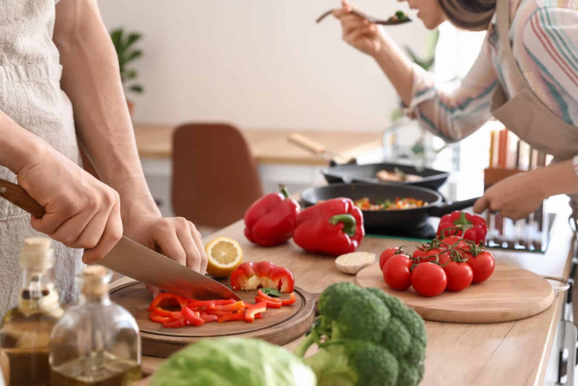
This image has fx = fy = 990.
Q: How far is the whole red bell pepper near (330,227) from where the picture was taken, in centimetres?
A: Approximately 163.4 cm.
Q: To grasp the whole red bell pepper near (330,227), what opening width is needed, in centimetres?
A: Best guess: 9.3 cm.
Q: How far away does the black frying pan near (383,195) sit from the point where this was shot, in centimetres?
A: It's 191.2 cm away.
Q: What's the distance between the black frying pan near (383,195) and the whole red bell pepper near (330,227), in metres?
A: My estimate is 0.305 m.
